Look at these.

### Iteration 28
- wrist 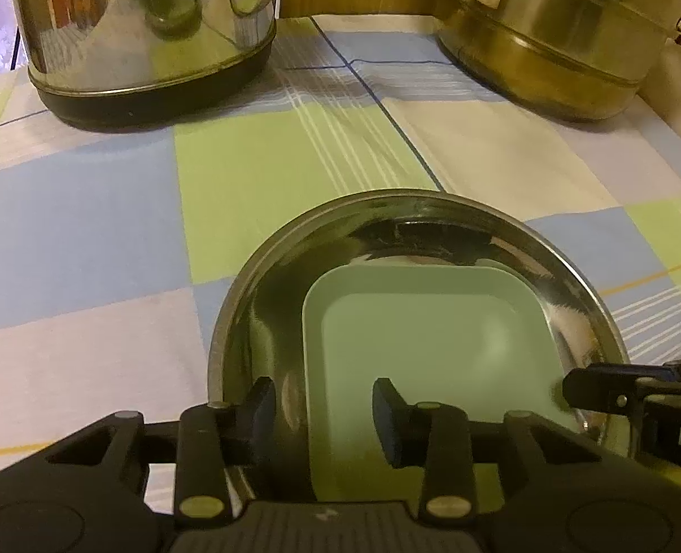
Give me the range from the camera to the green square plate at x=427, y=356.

21.0 centimeters

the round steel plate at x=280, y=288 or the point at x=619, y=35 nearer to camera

the round steel plate at x=280, y=288

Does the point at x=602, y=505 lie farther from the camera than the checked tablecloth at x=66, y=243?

no


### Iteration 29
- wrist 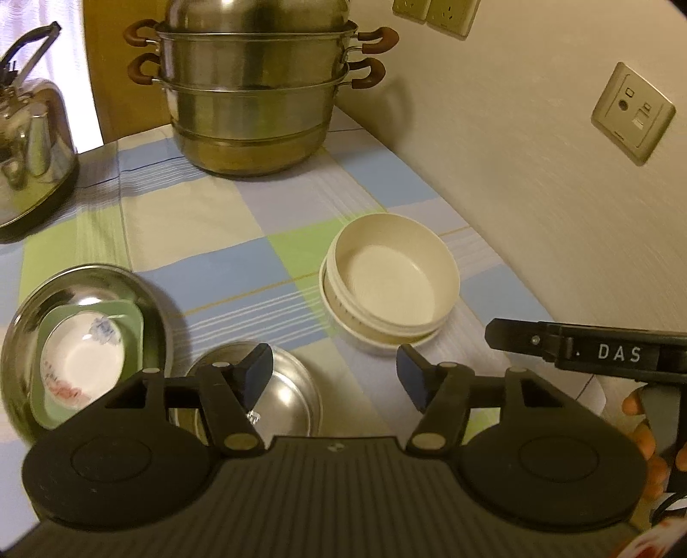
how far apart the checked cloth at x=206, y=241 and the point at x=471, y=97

41.8 centimeters

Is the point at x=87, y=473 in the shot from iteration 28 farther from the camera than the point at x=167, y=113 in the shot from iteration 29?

no


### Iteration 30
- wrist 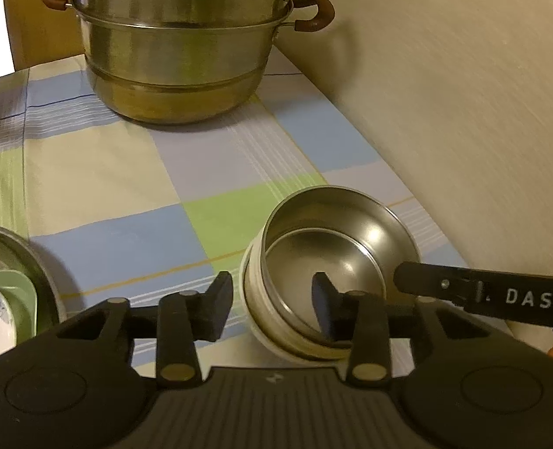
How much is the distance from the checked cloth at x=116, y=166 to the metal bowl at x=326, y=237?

25.0 centimeters


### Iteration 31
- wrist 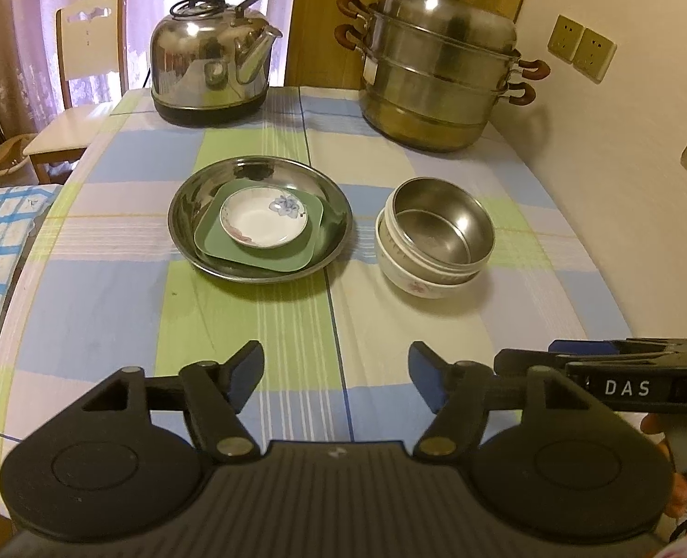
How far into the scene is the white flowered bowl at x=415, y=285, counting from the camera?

33.1 centimeters

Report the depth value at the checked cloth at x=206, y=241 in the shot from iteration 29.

36.4 centimeters

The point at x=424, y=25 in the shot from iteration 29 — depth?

39.2 centimeters

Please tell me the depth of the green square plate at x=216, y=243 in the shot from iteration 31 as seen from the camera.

37.9 centimeters

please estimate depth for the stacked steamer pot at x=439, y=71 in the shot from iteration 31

45.5 centimeters

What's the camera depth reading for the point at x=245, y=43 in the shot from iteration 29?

28.0 centimeters

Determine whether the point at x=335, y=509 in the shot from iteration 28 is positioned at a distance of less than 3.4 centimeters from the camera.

no

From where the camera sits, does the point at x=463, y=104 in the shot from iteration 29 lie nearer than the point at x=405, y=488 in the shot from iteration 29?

no

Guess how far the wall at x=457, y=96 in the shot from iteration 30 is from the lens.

33.6 centimeters

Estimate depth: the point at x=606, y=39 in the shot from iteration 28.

28.1 centimeters

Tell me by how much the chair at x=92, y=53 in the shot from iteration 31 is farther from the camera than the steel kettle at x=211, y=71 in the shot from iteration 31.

51.6 centimeters

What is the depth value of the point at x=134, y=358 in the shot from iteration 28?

18.9 centimeters

